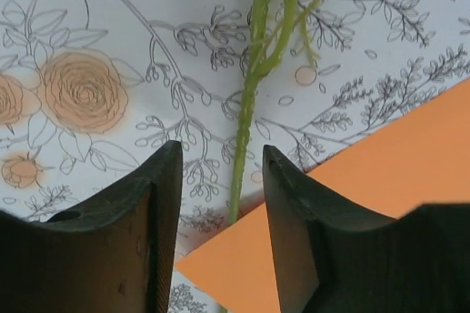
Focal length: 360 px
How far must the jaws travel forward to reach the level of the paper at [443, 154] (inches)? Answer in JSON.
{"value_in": 0.4}
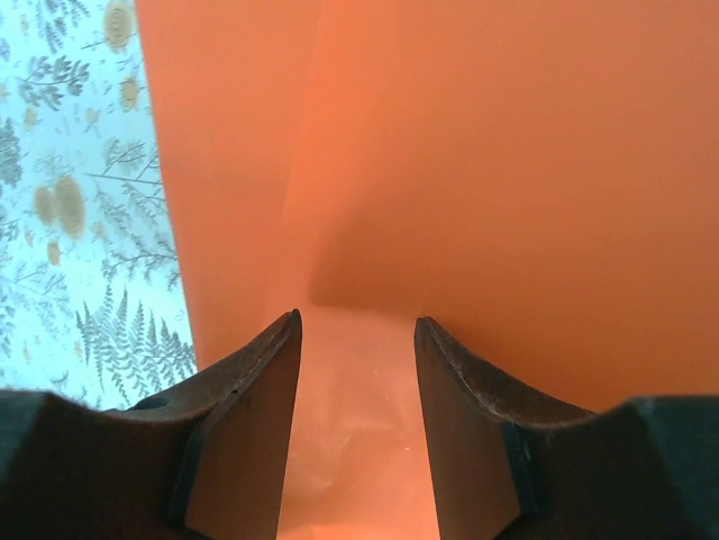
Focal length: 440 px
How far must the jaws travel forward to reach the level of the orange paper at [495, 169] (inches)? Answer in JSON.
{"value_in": 1.3}
